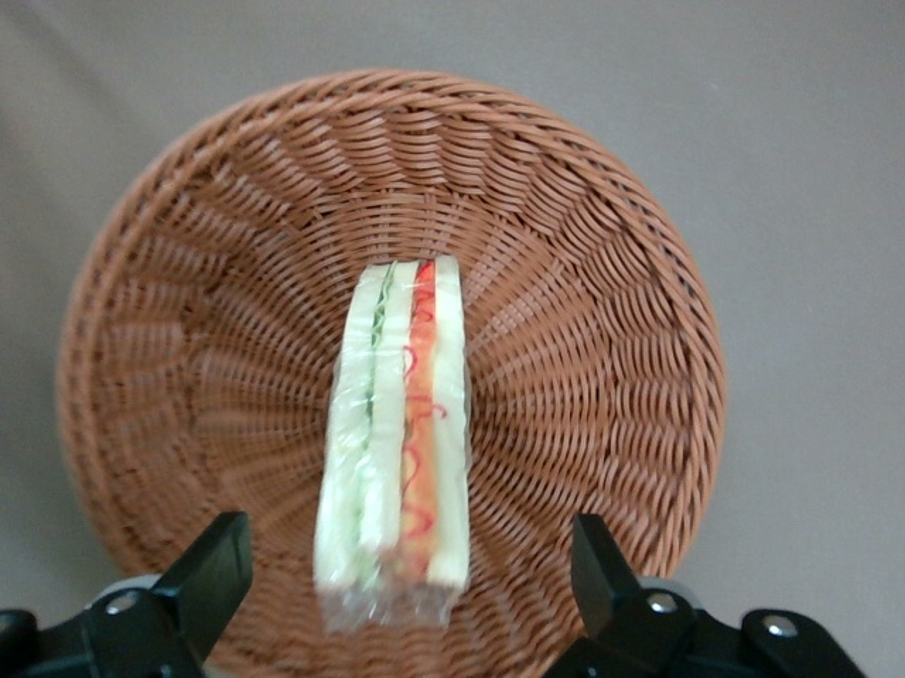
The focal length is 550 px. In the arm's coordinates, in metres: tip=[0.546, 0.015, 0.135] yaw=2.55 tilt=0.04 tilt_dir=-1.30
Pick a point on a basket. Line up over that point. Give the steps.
Basket: at (212, 295)
Where the gripper would land: (419, 503)
Error right in the picture ≈ -0.112 m
Error up in the picture ≈ 0.062 m
Picture right, in the arm's axes = (cos(yaw), sin(yaw)) = (cos(2.55), sin(2.55)) = (-0.830, 0.558)
Picture up, in the arm's axes = (-sin(yaw), cos(yaw)) = (-0.558, -0.830)
Move = error right · picture right + error up · picture up = -0.112 · (-0.830, 0.558) + 0.062 · (-0.558, -0.830) = (0.058, -0.114) m
New position = tip + move = (0.546, 0.015) + (0.058, -0.114) = (0.604, -0.099) m
Distance to move = √(0.058² + (-0.114)²) = 0.128 m
Lined up already (within 0.02 m)? 0.128 ≥ 0.02, so no
